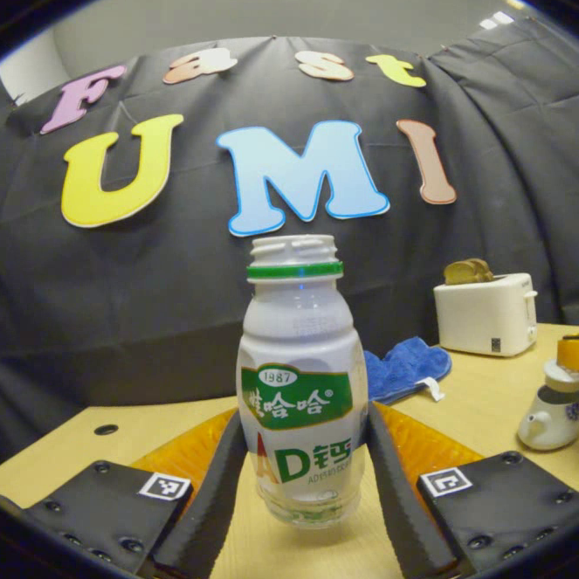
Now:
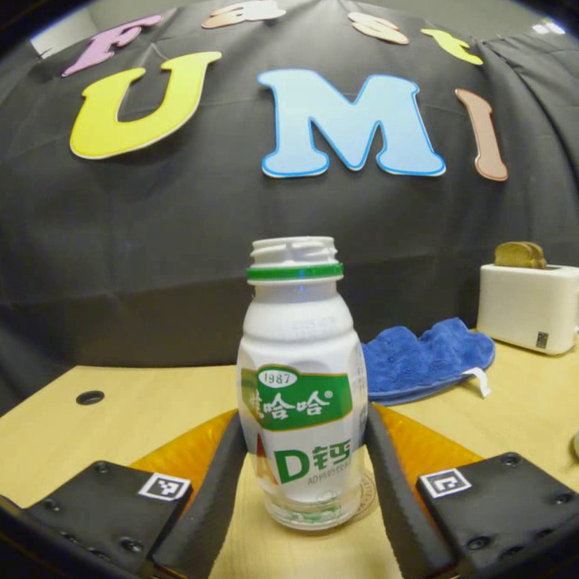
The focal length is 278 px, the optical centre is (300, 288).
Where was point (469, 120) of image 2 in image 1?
[412, 150]
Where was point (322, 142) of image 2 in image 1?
[277, 199]
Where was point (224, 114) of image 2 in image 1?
[192, 180]
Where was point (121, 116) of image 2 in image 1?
[104, 185]
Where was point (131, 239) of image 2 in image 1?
[128, 297]
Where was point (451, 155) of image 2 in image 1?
[395, 189]
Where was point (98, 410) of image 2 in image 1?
[111, 439]
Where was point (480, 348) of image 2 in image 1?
[435, 360]
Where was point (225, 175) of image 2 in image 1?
[199, 237]
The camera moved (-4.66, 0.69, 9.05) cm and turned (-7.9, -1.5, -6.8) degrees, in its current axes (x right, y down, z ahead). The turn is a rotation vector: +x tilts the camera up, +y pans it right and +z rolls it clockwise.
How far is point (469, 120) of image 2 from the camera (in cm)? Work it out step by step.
Match in image 1: (412, 150)
Lens distortion: too large to triangulate
Depth by eye ≈ 48.5 cm
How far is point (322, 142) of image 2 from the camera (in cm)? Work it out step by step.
Match in image 1: (277, 199)
Lens distortion: too large to triangulate
Depth by eye ≈ 45.5 cm
